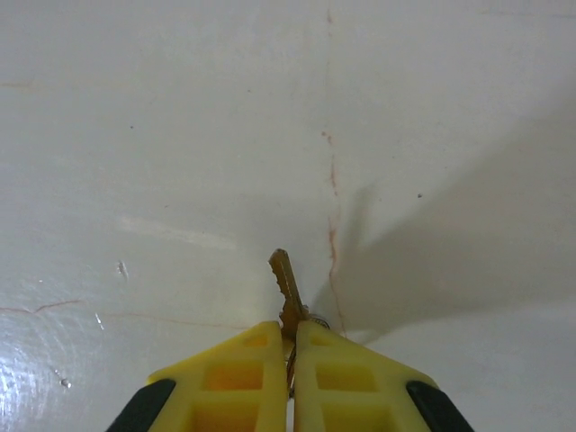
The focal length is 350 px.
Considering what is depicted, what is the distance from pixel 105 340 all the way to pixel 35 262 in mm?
31

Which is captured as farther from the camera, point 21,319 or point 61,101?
point 21,319

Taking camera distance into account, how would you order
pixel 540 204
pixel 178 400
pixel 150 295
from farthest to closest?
pixel 150 295 > pixel 540 204 > pixel 178 400

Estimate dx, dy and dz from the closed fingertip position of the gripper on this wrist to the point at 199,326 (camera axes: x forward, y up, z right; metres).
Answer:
(0.008, 0.002, -0.026)

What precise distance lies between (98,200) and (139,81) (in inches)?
1.32

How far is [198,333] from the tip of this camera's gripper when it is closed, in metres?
0.028

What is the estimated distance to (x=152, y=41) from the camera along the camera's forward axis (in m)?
0.081

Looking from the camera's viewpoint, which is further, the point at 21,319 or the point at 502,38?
the point at 21,319

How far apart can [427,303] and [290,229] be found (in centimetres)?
4.0

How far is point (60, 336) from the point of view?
110 mm

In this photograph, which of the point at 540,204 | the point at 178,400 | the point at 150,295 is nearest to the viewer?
the point at 178,400

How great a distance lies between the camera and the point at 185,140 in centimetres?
8.7

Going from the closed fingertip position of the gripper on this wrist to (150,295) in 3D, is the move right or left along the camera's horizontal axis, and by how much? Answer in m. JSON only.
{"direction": "left", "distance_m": 0.040}

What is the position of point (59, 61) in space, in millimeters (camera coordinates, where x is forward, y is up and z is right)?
(85, 37, -55)

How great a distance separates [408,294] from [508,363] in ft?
0.109

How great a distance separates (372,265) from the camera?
90 millimetres

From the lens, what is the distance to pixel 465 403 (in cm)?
9.8

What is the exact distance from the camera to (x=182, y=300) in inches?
3.94

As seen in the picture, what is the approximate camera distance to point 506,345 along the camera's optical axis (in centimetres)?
9.1

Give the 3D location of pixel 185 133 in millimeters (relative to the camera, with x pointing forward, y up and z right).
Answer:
(86, 20, -24)

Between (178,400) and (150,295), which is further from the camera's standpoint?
(150,295)

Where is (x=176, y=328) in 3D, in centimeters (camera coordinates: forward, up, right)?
(10.3, -3.3, -3.2)

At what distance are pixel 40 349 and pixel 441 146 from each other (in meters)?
0.133

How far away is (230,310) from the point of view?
0.324ft

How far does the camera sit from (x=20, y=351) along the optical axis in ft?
0.373

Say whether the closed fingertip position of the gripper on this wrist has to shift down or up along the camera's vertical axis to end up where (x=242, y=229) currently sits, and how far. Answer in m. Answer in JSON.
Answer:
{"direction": "up", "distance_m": 0.030}

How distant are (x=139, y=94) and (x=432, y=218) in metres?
0.077
